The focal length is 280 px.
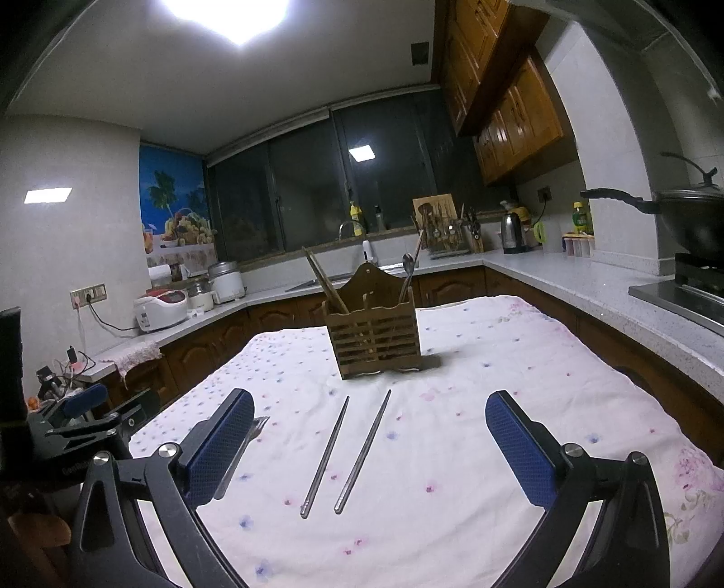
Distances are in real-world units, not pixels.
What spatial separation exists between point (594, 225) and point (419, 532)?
1.07 meters

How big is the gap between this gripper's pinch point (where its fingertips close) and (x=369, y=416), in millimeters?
247

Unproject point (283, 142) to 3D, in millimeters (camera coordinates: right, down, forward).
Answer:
(-755, -1502, 2094)

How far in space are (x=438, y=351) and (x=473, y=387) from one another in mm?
148

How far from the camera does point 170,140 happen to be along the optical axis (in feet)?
5.14

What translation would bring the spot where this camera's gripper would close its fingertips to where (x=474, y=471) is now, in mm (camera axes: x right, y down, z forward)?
(99, 115, 88)

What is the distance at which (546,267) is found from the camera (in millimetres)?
805

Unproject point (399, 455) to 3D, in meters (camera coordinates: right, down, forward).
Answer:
(0.033, 0.154, 0.266)

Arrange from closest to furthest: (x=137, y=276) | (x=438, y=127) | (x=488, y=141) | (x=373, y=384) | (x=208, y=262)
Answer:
(x=373, y=384), (x=137, y=276), (x=488, y=141), (x=438, y=127), (x=208, y=262)

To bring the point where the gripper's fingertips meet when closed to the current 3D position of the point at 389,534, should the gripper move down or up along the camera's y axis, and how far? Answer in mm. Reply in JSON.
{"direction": "down", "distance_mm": 144}

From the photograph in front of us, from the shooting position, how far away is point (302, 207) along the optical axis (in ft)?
7.24

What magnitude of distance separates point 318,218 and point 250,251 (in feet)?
2.36

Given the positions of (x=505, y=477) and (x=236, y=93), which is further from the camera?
(x=236, y=93)

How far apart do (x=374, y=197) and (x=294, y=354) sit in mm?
1755

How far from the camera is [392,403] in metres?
0.37

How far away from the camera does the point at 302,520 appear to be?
196 millimetres

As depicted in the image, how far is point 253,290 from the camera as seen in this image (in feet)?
7.42

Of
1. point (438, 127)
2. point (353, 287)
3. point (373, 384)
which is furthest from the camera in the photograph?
point (438, 127)

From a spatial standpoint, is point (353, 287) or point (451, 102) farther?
point (451, 102)

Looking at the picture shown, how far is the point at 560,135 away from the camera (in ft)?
2.23

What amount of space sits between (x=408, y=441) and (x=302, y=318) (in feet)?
4.63

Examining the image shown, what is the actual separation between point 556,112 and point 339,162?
177.1cm

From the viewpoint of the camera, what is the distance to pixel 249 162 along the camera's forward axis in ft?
7.11

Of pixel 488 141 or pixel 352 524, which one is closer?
pixel 352 524

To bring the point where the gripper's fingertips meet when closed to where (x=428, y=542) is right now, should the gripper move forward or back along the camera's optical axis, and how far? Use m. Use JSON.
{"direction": "forward", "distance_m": 0.024}

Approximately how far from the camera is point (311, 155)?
6.869 ft

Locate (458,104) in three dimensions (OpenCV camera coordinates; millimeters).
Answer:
(611, -1391, 1437)
